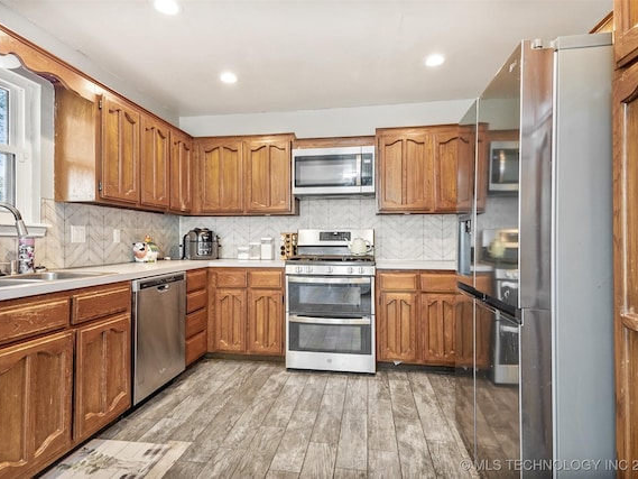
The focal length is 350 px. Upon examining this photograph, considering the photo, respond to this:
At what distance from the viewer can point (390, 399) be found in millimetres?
2454

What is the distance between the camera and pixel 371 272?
2.92 metres

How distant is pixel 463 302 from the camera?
181 cm

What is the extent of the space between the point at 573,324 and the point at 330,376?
2047mm

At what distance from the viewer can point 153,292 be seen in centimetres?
233

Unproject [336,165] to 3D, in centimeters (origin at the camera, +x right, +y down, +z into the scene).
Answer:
(16, -69, 327)

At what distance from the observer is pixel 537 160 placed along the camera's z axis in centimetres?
121

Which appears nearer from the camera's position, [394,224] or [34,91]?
[34,91]

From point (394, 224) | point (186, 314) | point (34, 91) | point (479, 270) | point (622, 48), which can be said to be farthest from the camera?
point (394, 224)

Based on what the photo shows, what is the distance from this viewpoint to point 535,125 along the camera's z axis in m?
1.21

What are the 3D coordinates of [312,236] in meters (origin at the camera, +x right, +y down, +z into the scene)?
(-0.07, -0.03, 3.61)

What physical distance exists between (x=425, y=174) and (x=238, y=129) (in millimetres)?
2023

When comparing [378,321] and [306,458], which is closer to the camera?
[306,458]

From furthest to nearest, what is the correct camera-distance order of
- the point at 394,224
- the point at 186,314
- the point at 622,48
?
the point at 394,224
the point at 186,314
the point at 622,48

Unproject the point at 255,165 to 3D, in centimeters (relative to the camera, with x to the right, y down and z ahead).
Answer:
(-63, -73, 344)

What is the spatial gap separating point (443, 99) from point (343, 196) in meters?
1.33

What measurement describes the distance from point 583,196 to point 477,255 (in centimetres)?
50

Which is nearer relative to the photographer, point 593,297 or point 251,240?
point 593,297

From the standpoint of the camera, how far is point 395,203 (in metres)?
3.26

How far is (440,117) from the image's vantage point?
3.48 meters

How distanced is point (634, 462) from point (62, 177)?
314 centimetres

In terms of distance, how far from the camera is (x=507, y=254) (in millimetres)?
1309

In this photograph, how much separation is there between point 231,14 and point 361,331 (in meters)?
2.42
